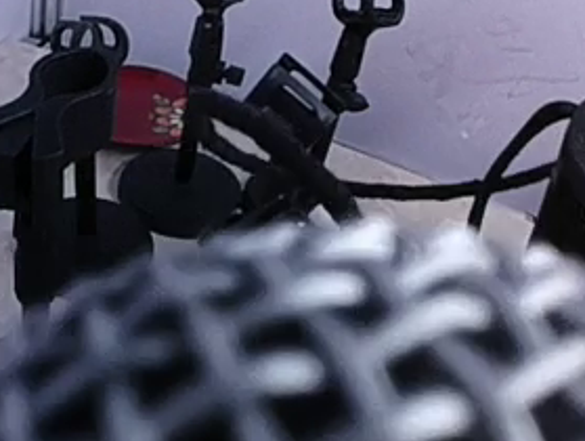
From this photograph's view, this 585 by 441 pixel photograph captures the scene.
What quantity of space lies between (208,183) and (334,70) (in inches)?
6.45

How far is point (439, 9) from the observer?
780 mm

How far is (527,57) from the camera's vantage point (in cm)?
77.9

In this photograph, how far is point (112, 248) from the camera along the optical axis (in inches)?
23.20

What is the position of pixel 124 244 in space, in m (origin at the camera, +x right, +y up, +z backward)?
(-0.137, -0.019, -0.596)

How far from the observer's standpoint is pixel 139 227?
0.620 metres

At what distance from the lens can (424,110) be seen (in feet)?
2.811

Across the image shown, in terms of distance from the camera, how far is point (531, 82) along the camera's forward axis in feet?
2.606

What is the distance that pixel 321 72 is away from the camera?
865 millimetres

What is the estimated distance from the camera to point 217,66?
58.3 cm

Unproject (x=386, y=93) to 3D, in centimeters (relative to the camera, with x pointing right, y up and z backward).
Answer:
(11.2, 14.8, -85.9)

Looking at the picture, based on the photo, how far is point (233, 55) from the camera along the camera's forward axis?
887 mm

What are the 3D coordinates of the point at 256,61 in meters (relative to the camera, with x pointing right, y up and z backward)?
(-0.040, 0.190, -0.882)
